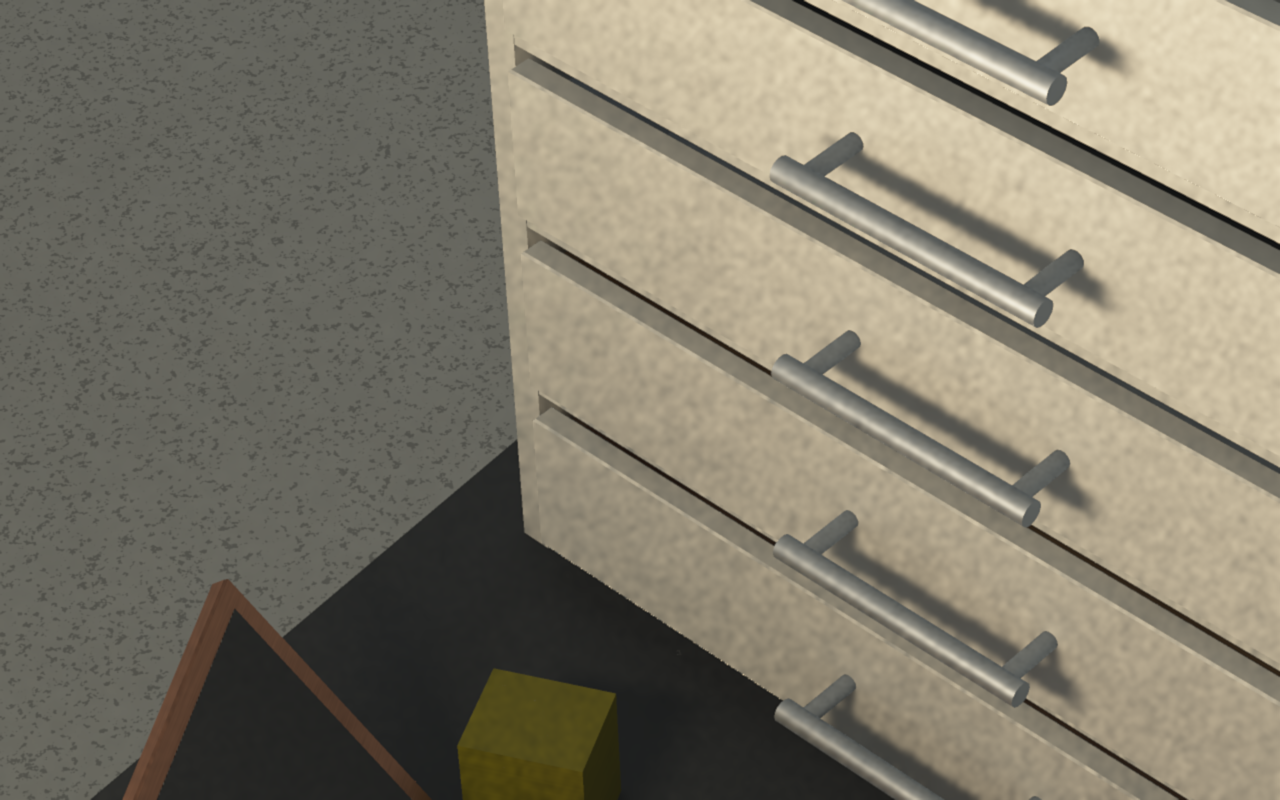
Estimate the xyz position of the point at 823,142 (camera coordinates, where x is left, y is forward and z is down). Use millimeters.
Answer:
(-67, 1275, -94)

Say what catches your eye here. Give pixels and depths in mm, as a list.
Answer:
- block (540, 742): 1425 mm

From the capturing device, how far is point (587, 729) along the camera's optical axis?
1.430 meters

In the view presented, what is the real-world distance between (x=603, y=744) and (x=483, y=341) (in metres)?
1.617

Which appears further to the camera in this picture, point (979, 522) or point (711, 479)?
point (711, 479)

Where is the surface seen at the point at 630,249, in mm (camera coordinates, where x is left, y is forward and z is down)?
(4, 1401, -61)

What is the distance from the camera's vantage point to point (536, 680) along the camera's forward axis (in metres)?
1.451

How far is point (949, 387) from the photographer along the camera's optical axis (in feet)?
4.256

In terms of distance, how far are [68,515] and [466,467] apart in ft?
1.092

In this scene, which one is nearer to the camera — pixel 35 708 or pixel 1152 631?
pixel 1152 631

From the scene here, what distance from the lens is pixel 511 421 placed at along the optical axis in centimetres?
296.1

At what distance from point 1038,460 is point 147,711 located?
1.553 m

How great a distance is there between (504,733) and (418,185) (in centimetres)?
181.3

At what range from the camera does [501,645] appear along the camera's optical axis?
1.551 metres

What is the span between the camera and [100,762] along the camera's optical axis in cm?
268.5

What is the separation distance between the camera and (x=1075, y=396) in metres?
1.247

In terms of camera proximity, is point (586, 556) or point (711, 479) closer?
point (711, 479)

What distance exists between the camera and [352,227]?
316.3cm
